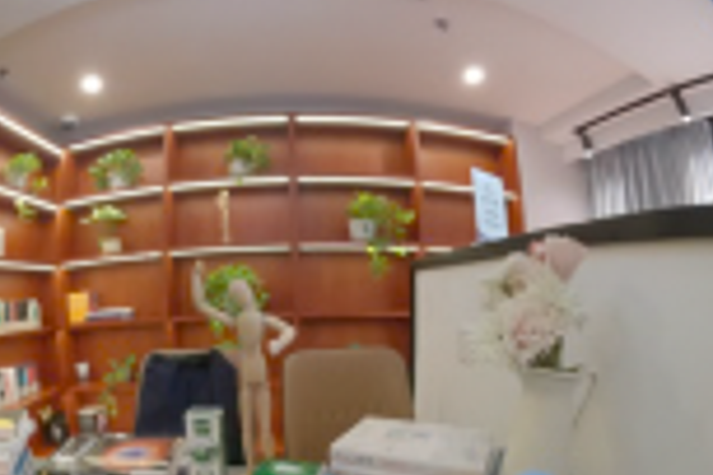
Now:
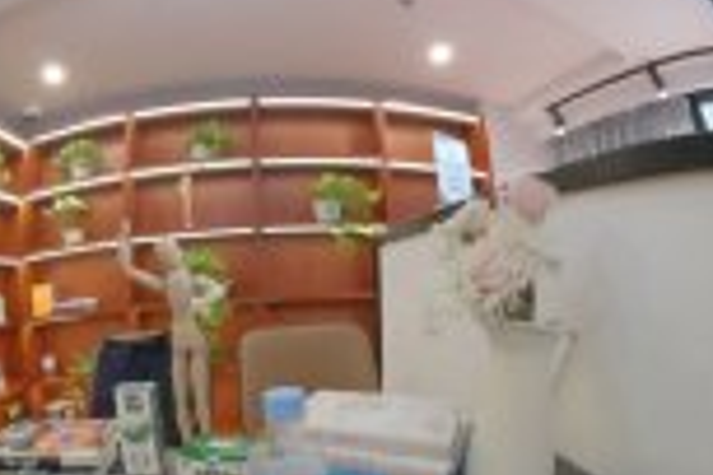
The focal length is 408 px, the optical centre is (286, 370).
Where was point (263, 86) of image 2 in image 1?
[300, 104]
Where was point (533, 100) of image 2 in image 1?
[562, 121]
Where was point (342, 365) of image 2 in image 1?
[379, 387]
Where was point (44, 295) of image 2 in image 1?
[80, 303]
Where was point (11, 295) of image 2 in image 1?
[47, 301]
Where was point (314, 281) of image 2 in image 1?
[348, 298]
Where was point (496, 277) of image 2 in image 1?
[531, 334]
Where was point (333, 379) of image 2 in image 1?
[373, 402]
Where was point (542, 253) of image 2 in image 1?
[572, 312]
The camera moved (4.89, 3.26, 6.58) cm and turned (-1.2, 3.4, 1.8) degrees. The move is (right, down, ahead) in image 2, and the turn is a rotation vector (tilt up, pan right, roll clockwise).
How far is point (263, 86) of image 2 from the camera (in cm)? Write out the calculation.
Same point in image 1: (300, 104)
Lens distortion: too large to triangulate
Depth ~ 206.1 cm
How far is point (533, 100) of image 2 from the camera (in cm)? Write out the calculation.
Same point in image 1: (562, 121)
Lens distortion: too large to triangulate
Depth ~ 185.1 cm
